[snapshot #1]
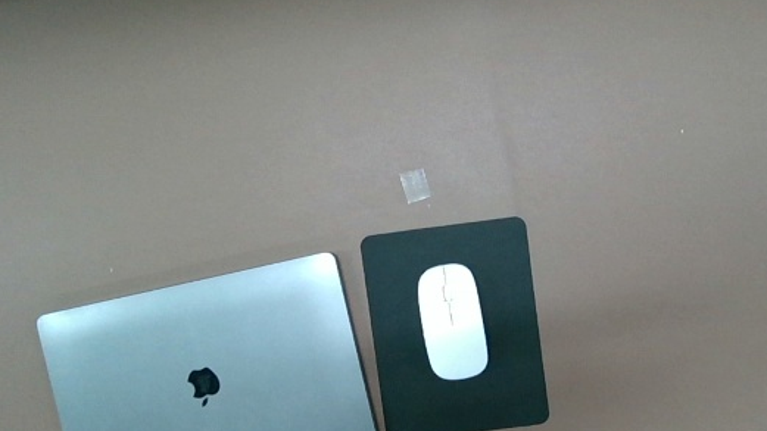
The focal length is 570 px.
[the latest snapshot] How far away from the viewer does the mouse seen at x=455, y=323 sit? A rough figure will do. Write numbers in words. five hundred forty-five millimetres
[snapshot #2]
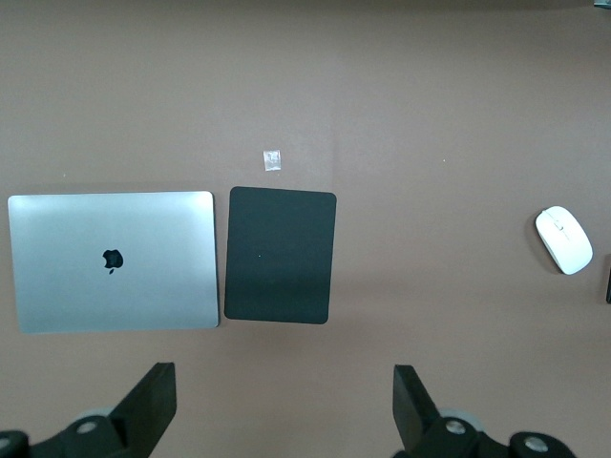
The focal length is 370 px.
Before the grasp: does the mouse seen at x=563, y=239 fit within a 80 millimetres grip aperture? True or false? true
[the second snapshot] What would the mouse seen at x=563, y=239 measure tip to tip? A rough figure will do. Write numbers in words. one hundred thirteen millimetres
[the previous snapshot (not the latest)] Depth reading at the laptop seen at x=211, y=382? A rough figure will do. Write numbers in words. five hundred fifty-seven millimetres
